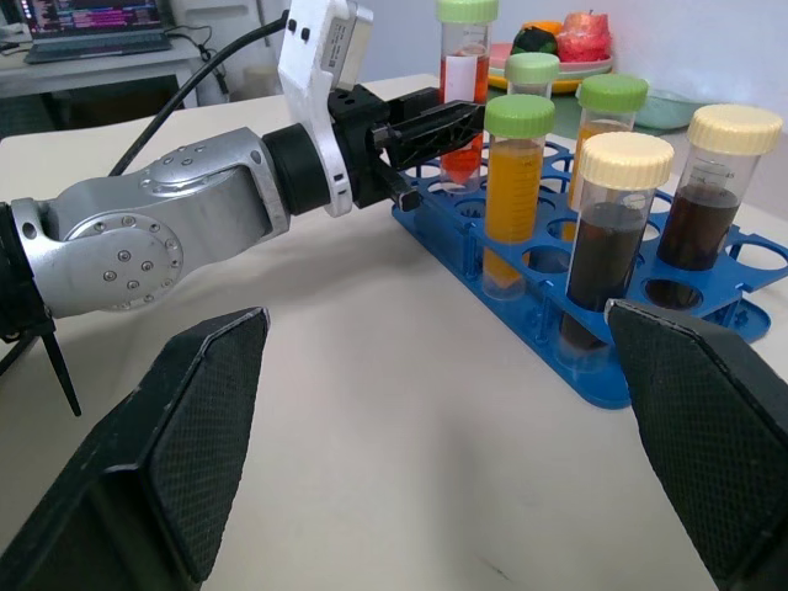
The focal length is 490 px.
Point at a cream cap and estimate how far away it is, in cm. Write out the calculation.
Location: (622, 160)
Edge pixels: (582, 157), (671, 165)
Size in the image = sqrt((671 - 582)^2 + (165 - 157)^2) = 89 px
True size: about 3.3 cm
Depth = focal length * true size / size in the image = 490 * 3.3 / 89 = 18.2 cm
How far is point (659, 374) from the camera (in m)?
0.081
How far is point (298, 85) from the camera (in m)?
0.242
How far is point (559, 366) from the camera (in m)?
0.243
